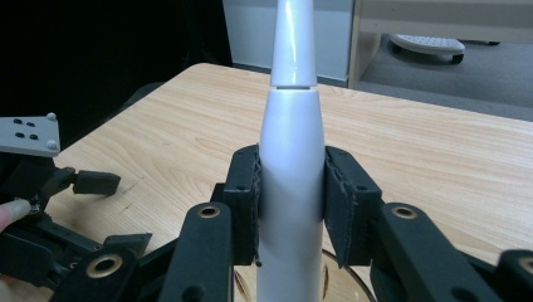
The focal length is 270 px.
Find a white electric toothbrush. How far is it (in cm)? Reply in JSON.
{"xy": [291, 146], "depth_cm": 8.8}
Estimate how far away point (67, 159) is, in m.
0.36
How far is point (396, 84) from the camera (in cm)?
145.0
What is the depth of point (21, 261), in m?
0.18
